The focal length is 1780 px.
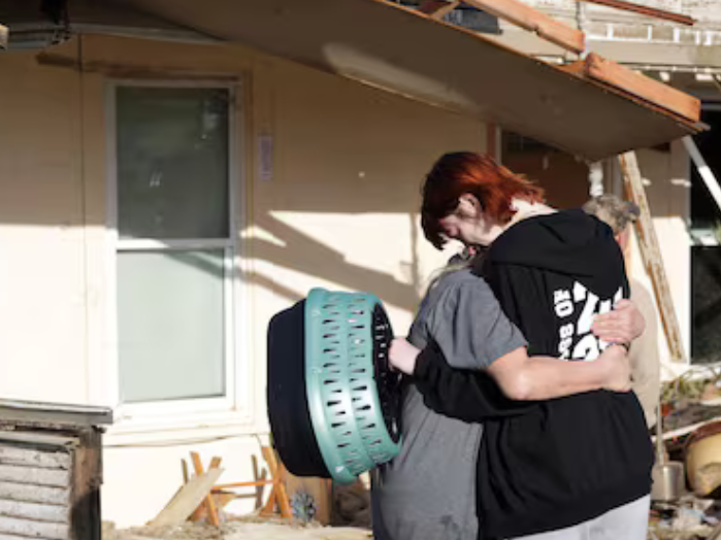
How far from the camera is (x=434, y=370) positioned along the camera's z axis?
4.64m

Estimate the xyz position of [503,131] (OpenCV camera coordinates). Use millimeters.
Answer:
(849, -823, 10668)

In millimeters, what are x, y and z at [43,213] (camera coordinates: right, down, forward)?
(-1617, -287, 9050)

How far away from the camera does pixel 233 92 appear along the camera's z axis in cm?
964

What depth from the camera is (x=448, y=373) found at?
4626 mm

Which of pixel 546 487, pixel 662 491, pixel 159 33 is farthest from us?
pixel 662 491

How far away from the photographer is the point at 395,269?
33.9ft

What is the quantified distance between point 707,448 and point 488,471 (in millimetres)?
6049

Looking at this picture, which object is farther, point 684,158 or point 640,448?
point 684,158

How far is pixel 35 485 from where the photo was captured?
7.47 m

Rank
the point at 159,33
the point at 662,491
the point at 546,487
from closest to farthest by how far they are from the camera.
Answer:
the point at 546,487 < the point at 159,33 < the point at 662,491

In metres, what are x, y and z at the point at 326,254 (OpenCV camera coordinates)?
(-0.19, -0.09, 10.06)

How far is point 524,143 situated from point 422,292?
1.16 m

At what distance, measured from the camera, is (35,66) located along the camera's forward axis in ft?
29.4

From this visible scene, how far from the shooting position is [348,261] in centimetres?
1015

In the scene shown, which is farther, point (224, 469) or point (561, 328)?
point (224, 469)

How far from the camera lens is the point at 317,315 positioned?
4666 millimetres

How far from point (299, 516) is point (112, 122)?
2390 millimetres

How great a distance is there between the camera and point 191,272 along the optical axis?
9.60 meters

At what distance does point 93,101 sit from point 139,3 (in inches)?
46.0

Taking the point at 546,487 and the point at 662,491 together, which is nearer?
the point at 546,487

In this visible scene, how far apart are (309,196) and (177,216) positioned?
83cm

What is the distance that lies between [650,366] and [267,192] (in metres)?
3.50
